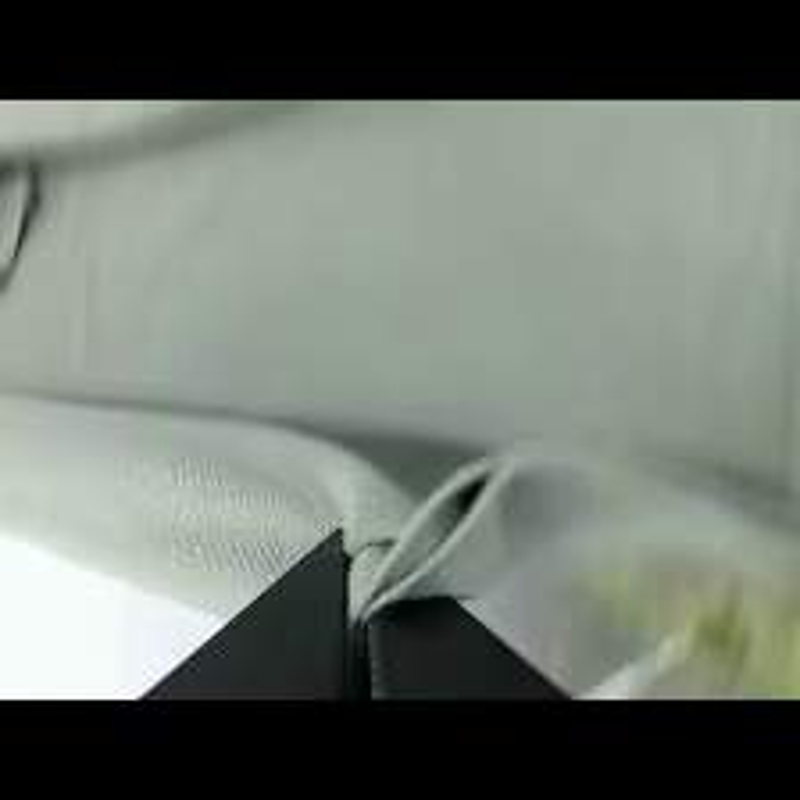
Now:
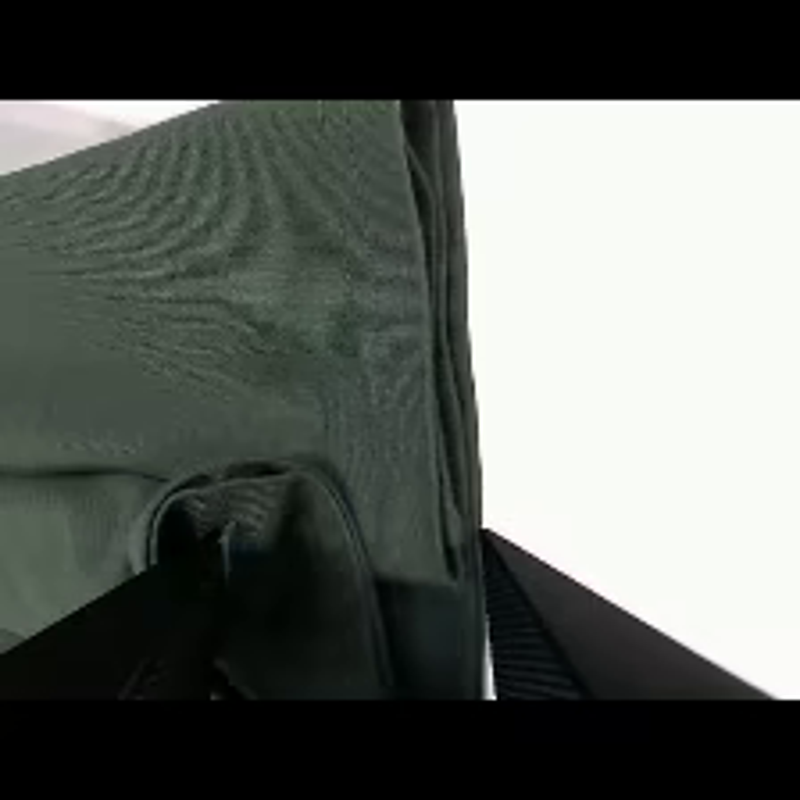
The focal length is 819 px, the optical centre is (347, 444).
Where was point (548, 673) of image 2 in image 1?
on the gripper
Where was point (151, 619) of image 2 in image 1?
on the gripper
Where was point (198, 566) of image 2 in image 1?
on the gripper
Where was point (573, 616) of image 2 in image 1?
on the gripper
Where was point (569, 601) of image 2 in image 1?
on the gripper
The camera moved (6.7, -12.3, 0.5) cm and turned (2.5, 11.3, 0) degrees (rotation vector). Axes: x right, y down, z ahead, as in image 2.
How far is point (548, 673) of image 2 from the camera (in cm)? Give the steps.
Same point in image 1: it moves with the camera, so can't triangulate
Depth ≈ 13.2 cm
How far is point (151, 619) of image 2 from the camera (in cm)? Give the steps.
Same point in image 1: it moves with the camera, so can't triangulate
Depth ≈ 12.4 cm
